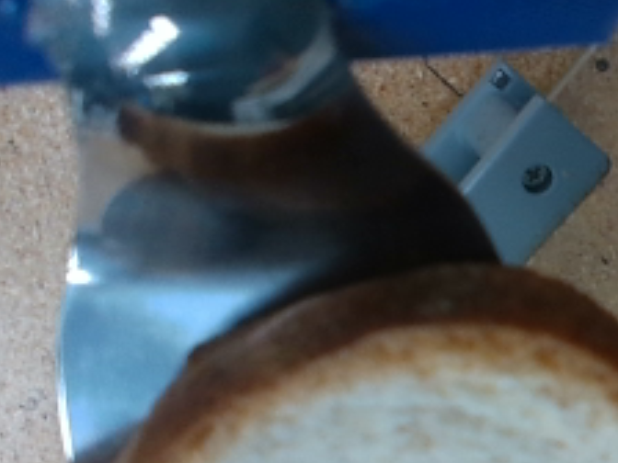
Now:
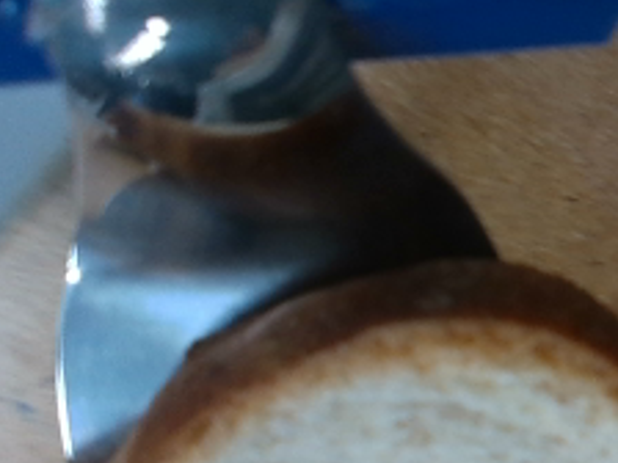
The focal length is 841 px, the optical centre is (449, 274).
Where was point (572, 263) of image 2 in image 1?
out of view
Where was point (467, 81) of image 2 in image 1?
out of view
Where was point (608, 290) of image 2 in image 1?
out of view
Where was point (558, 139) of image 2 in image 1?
out of view
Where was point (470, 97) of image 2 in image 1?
out of view
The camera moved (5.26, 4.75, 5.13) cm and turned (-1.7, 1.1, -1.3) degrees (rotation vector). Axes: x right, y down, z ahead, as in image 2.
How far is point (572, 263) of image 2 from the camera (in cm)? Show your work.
Same point in image 1: out of view, so can't triangulate
Depth by eye ≈ 23.9 cm
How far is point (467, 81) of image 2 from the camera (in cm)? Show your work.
Same point in image 1: out of view, so can't triangulate
Depth by eye ≈ 21.7 cm
